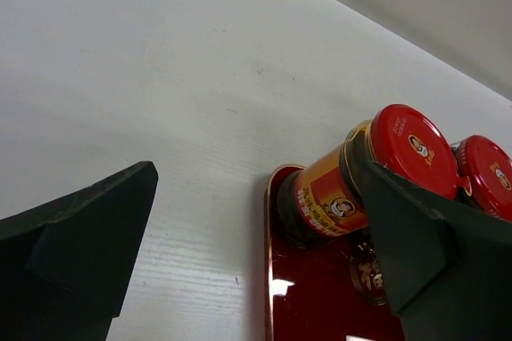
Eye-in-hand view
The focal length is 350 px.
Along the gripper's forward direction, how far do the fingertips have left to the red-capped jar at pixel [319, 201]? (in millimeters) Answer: 33
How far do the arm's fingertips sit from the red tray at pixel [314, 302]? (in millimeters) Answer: 179
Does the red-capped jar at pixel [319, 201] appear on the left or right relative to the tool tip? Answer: right
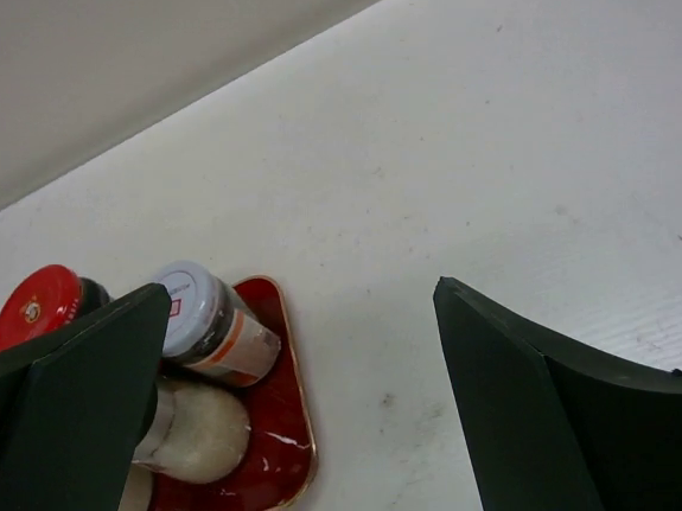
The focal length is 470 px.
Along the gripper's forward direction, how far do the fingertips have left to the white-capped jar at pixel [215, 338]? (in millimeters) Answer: 53
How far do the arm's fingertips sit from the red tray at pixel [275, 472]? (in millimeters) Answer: 211
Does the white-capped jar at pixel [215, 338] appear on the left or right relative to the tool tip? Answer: left
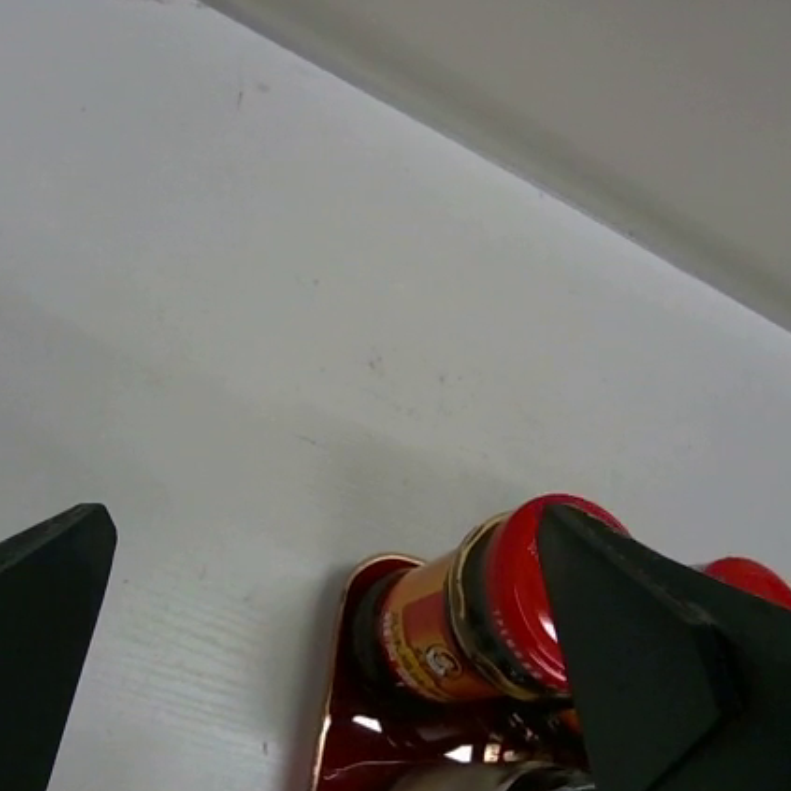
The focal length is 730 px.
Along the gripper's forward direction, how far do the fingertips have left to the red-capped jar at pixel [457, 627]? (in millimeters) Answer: 28
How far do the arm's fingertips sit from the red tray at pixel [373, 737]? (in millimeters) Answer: 211
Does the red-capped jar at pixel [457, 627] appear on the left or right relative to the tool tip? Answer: right
